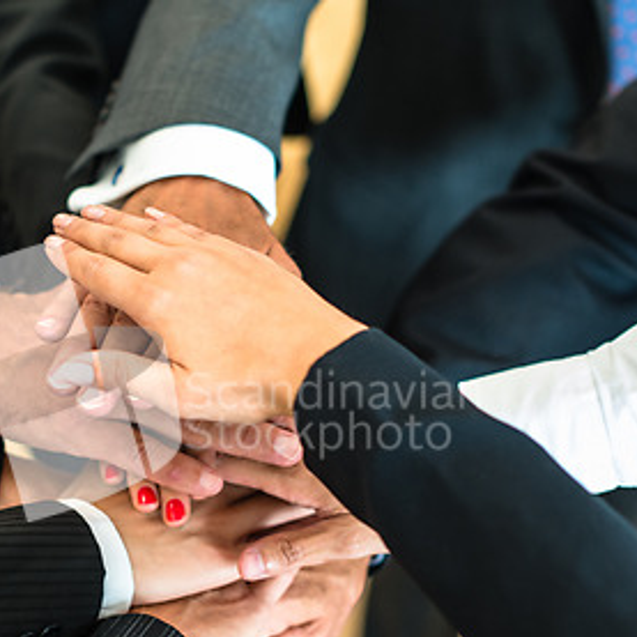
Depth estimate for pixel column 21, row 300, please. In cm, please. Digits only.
72.5
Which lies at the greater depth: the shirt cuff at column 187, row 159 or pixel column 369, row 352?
shirt cuff at column 187, row 159
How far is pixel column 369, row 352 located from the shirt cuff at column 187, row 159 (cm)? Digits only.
19.2
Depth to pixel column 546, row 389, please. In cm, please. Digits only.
70.1
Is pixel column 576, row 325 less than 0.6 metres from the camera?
No
